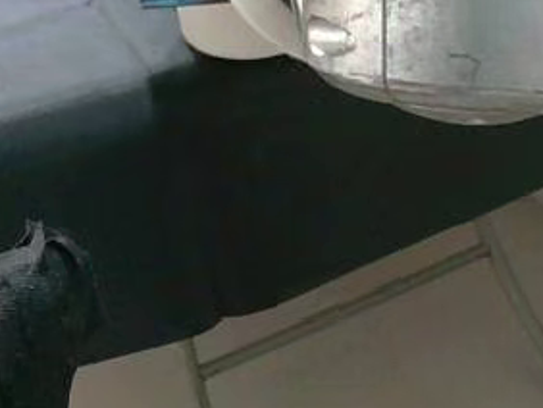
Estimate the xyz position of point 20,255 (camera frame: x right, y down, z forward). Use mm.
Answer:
(-28, 6, 89)

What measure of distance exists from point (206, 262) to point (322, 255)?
4.9cm

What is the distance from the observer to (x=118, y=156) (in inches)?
10.71

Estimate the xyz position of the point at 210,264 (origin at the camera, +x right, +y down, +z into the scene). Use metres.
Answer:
(-0.023, 0.023, 0.305)

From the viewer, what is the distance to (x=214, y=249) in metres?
0.302

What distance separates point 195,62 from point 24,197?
0.076 metres

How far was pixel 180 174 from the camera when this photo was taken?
0.283 metres

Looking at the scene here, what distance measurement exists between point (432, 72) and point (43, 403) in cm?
6.5

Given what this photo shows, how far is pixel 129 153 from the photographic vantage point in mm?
273

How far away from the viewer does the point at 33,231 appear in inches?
3.73

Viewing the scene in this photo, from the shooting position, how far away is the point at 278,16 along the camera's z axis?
0.162 m

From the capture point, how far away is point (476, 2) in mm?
99

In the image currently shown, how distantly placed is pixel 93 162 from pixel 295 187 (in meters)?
0.078

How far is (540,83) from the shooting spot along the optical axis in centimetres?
10.1

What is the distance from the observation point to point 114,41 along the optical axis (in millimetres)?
292

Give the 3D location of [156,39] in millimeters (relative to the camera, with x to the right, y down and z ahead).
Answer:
(-43, -62, 291)
